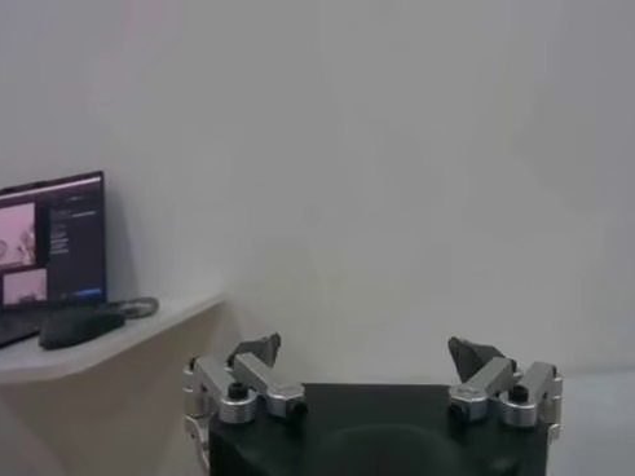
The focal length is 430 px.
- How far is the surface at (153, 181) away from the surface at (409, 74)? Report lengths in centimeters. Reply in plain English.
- Just about 51.4 cm.
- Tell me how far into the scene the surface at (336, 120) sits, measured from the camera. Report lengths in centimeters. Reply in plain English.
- Roughly 72.8 cm.
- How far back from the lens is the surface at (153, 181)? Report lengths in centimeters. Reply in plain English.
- Roughly 83.9 cm.
